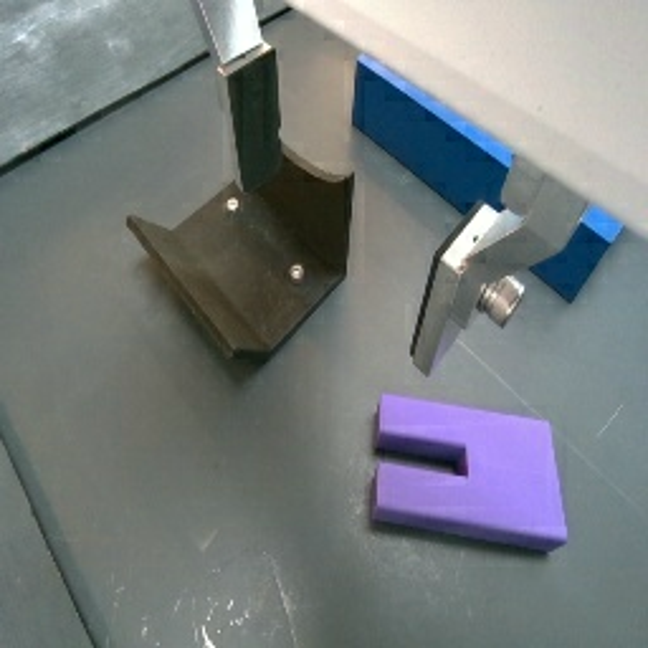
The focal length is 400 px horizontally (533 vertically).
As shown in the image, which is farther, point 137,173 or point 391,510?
point 137,173

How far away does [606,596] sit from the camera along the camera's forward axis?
0.210 metres

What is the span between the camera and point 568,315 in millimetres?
291

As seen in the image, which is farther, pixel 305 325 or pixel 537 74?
pixel 305 325

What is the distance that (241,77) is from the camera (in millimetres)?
141

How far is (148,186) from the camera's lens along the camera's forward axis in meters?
0.345

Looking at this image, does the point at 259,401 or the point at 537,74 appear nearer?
the point at 537,74

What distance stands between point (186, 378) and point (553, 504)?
0.226m

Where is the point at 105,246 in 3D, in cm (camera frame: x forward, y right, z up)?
(31.4, -17.0, 4.6)

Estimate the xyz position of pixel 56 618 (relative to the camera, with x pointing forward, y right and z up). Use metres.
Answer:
(0.192, -0.127, -0.108)

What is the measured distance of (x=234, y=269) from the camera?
0.296m

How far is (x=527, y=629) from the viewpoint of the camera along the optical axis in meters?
0.203

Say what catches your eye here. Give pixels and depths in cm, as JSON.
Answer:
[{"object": "block", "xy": [320, 221], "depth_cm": 28.2}]

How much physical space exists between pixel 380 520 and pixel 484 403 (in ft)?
0.311

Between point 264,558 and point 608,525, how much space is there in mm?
198

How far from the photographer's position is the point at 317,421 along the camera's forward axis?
0.827ft

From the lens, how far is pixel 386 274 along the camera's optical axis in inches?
12.02

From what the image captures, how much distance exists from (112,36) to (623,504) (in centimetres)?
50.5
